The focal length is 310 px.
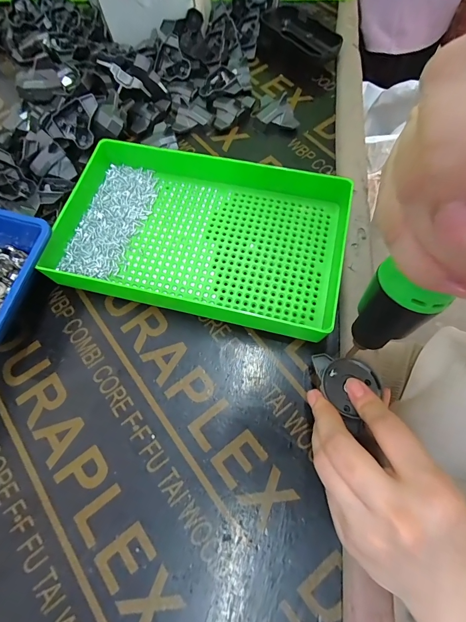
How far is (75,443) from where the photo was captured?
238 millimetres

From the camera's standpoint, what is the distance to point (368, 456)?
0.17m

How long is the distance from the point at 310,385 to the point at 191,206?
7.80 inches

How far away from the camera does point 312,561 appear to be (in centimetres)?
20.5

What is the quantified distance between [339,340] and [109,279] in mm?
205

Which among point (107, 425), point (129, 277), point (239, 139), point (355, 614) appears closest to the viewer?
point (355, 614)

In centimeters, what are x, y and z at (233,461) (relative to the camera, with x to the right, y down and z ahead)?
(0.0, 11.1, 22.9)

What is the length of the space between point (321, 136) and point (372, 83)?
1.516 feet

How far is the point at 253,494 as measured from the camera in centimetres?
22.1

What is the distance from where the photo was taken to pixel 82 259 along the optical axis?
0.28m

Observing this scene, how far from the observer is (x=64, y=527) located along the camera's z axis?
8.59 inches

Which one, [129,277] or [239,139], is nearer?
[129,277]

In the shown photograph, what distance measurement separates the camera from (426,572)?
15.8 centimetres

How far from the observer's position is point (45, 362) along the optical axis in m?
0.26

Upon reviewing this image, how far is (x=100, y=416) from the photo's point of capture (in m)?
0.24

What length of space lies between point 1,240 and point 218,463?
281 mm

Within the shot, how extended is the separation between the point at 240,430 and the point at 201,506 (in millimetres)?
57

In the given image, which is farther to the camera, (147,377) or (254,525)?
(147,377)

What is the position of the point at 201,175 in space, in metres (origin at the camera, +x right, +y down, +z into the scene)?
(-0.031, -0.135, 0.311)

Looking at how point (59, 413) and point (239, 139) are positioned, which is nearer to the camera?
point (59, 413)

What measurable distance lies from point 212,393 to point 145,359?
6.3 cm

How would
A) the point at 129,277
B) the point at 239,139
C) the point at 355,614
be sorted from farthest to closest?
the point at 239,139 → the point at 129,277 → the point at 355,614

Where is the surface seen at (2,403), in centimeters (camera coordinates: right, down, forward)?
(-18.7, 7.5, 25.2)
